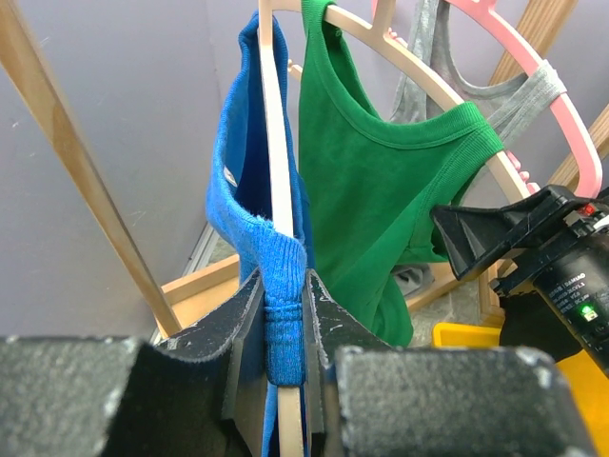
1. camera to the surface at (x=397, y=146) distance pls
(a) 169 mm (b) 361 mm (c) 79 mm
(b)
2. camera to the surface at (x=201, y=28) distance pls
(a) 178 mm (b) 96 mm (c) 332 mm (d) 617 mm
(d)
3. camera to the surface at (x=502, y=389) distance pls
(a) 63 mm (b) 31 mm
(b)
4. camera to the surface at (x=73, y=288) distance pls
(a) 436 mm (b) 246 mm
(a)
